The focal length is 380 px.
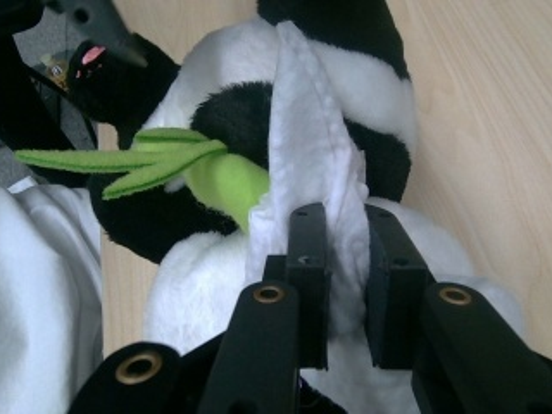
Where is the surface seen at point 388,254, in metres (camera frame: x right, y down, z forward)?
(0.022, 0.009, 0.072)

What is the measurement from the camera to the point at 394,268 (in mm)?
68

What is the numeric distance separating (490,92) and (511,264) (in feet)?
0.40

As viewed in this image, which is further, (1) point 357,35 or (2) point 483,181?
(2) point 483,181

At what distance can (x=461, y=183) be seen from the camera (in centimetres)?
22.4

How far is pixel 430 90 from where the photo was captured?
0.26 m

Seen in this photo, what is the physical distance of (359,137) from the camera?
0.14 m

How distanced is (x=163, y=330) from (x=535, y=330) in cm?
18.4

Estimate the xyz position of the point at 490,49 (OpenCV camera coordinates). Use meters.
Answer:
(0.156, -0.115, 0.260)

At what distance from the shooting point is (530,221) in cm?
20.7

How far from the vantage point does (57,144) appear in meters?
0.48

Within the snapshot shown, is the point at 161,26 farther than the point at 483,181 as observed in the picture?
Yes

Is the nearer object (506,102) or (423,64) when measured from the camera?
(506,102)

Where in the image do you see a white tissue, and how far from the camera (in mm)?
[307,147], 88 mm

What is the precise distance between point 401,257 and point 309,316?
0.02 metres

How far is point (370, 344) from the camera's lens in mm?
79

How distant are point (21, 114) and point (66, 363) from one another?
28.1 cm

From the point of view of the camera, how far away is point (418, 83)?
0.26 m
